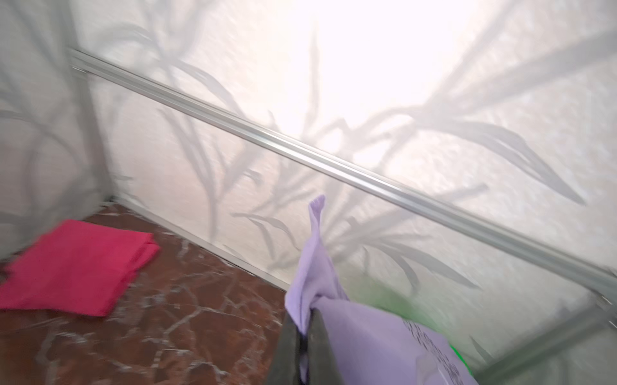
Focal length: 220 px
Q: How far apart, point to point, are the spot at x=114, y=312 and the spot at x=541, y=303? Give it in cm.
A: 90.0cm
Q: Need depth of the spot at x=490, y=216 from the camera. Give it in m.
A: 0.407m
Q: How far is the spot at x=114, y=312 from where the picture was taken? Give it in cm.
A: 47.3cm
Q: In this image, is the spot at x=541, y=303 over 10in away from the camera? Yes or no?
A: Yes
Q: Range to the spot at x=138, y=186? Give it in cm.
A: 68.8cm
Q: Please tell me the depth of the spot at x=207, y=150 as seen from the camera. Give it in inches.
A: 21.5in
